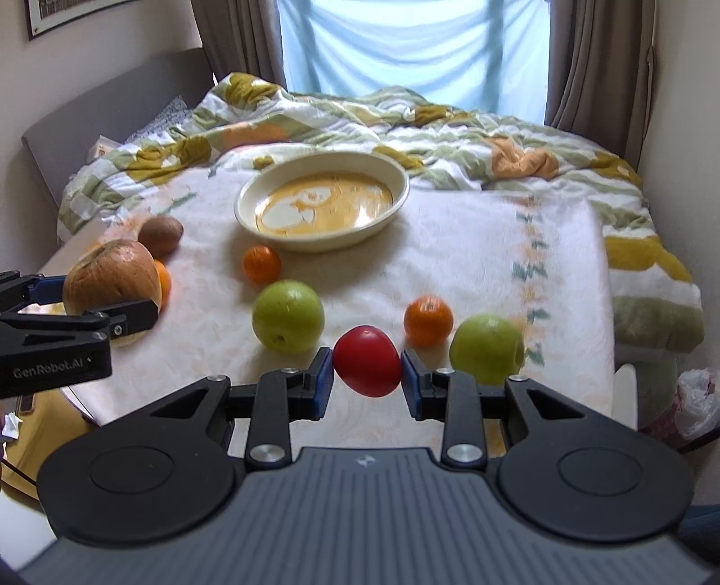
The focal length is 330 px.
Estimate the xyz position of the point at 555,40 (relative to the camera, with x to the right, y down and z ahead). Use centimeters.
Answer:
(74.1, -91.2, 89.2)

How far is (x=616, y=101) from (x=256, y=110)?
1.385 meters

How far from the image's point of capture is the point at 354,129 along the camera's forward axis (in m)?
0.952

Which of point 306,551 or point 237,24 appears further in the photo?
point 237,24

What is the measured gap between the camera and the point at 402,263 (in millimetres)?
312

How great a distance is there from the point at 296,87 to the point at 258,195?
150.1 cm

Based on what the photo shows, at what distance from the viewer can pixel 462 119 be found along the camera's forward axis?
995 mm

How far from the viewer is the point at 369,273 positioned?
306 millimetres

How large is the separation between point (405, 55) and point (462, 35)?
11.22 inches

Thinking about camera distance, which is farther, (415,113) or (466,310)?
(415,113)

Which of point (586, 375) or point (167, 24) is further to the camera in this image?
point (167, 24)

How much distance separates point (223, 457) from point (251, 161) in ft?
3.037

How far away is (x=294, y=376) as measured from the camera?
0.099 m

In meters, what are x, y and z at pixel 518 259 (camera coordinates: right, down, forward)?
(0.151, -0.017, 0.305)

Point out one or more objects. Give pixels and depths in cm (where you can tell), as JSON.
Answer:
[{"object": "white bag", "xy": [698, 401]}, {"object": "small red fruit", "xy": [367, 367], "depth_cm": 13.0}, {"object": "white floral cloth", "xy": [473, 252], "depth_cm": 31.6}, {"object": "cream bowl", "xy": [401, 198], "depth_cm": 33.0}]

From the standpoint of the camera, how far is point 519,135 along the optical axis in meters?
0.966

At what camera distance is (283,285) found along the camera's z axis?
23.7 centimetres

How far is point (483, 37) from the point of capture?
1.112m
